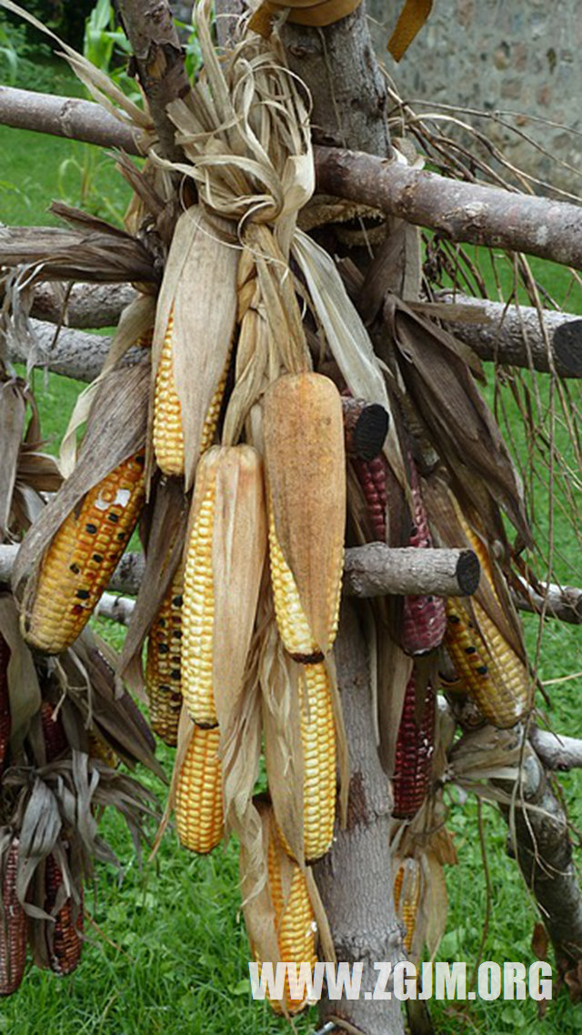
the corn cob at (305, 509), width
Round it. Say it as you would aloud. five centimetres
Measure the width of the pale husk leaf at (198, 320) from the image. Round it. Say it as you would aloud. five centimetres
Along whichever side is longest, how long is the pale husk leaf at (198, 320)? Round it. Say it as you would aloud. eighteen centimetres
